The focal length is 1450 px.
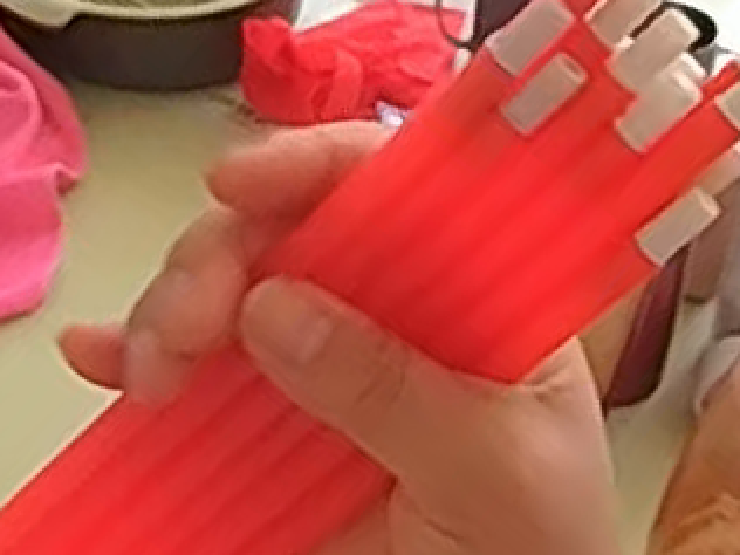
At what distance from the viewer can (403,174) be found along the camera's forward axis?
27.3 cm

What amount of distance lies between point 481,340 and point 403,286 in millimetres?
19

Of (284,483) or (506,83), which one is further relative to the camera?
(284,483)

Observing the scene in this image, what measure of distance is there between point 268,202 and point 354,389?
4.1 cm

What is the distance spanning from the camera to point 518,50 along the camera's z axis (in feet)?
0.853

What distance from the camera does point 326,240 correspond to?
28.0cm

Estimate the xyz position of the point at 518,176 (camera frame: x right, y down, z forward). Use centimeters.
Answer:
(2.8, -1.9, 27.2)

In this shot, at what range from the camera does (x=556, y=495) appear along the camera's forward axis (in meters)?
0.280

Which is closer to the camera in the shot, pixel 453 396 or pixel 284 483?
pixel 453 396

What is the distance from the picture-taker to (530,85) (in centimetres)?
26.1

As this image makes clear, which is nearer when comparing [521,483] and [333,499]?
[521,483]

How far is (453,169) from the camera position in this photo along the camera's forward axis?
0.272 meters

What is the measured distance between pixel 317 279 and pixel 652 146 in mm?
69

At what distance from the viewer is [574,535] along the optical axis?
0.931 ft

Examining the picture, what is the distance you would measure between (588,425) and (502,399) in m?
0.025

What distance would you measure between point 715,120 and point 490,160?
4.1cm

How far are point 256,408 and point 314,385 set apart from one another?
1.29 inches

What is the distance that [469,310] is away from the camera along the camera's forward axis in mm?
284

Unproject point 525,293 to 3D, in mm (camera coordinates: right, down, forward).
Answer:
(30, 3, 280)

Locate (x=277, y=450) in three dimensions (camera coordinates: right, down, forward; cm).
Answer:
(-2.0, 3.7, 30.8)

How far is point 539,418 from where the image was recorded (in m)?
0.282
